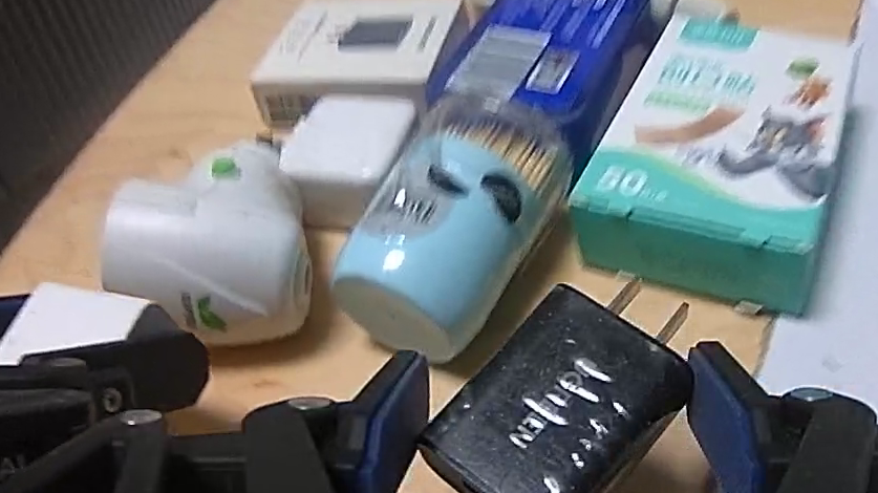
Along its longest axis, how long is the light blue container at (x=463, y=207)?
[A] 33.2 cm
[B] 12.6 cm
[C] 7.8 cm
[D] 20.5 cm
[C] 7.8 cm
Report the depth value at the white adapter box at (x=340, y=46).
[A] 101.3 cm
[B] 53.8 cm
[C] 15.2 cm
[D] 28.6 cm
[D] 28.6 cm
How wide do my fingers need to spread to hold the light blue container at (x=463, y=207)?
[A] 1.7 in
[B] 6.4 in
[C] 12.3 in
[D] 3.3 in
[A] 1.7 in
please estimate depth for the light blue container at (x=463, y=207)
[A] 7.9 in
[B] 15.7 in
[A] 7.9 in
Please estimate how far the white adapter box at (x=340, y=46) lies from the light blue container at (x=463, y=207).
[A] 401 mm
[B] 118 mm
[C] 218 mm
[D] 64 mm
[B] 118 mm
